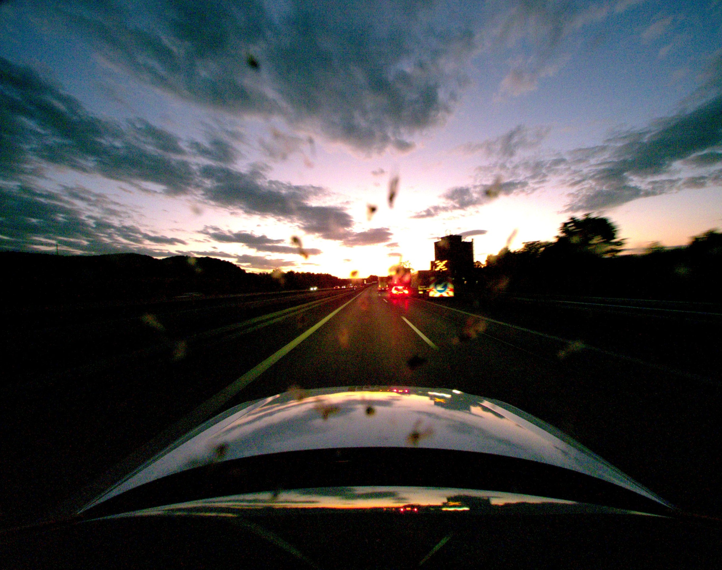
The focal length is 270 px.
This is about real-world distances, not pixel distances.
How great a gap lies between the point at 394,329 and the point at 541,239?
6416cm

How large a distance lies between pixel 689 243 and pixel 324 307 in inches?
2525

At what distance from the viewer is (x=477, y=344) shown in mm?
6693

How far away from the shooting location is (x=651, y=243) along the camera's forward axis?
6457cm

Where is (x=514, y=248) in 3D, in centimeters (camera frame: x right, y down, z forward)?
(4127, -945, 7495)

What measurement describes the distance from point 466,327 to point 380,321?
353cm

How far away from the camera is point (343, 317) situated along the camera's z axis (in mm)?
12920

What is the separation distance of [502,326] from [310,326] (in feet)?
23.3

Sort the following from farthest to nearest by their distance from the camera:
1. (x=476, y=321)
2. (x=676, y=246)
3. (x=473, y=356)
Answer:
(x=676, y=246) > (x=476, y=321) > (x=473, y=356)

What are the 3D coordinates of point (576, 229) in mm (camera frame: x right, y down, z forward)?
(34049, -8674, 43740)

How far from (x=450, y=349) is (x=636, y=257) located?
77.4m

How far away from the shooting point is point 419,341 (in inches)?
286

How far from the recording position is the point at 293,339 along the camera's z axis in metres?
7.89

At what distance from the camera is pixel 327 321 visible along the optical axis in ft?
38.0

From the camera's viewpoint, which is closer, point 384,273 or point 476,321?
point 476,321

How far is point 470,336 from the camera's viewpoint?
26.1ft

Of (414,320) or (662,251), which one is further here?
(662,251)

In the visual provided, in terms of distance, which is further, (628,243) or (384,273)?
(384,273)

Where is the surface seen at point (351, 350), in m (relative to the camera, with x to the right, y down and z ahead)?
(-0.34, 1.56, 6.31)

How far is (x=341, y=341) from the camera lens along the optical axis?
7.57 m

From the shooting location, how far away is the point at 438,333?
8.49 meters

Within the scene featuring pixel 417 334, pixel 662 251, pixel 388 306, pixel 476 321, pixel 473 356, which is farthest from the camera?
pixel 662 251

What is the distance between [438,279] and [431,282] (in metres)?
0.81
